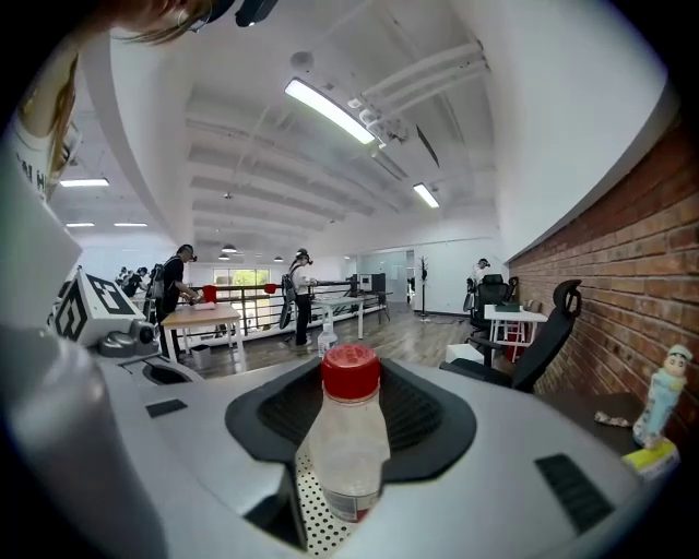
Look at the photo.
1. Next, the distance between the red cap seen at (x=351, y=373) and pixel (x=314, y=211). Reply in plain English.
The distance from the red cap seen at (x=351, y=373) to pixel (x=314, y=211) is 5.883 m.
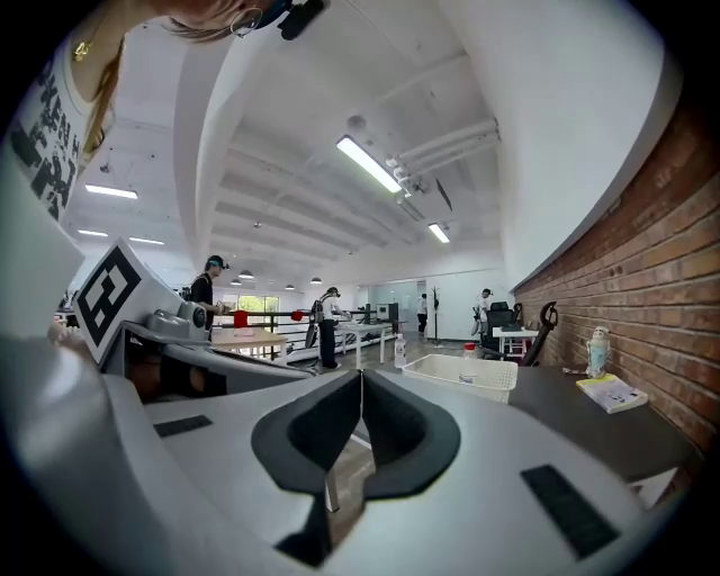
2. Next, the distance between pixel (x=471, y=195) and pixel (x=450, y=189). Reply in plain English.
The distance from pixel (x=471, y=195) to pixel (x=450, y=189) is 0.475 m.
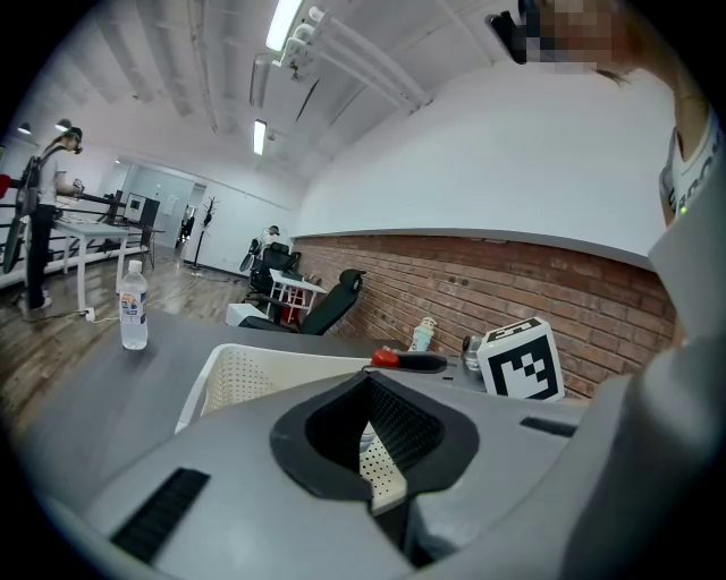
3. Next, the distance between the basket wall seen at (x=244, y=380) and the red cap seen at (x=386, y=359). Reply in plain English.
The distance from the basket wall seen at (x=244, y=380) to the red cap seen at (x=386, y=359) is 0.254 m.
